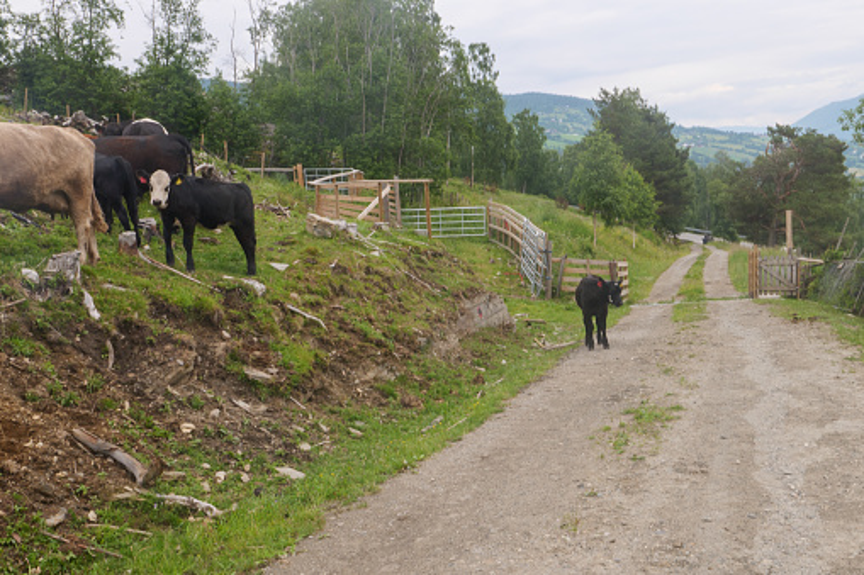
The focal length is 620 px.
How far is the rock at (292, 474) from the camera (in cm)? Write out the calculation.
Opposite edges: (276, 467), (303, 478)
True size ≈ 34.1 cm
Size in the image = √((303 − 276)² + (478 − 467)²) = 29 px
Distance = focal length × true size ÷ size in the image = 620 × 34.1 ÷ 29 = 729.0 cm
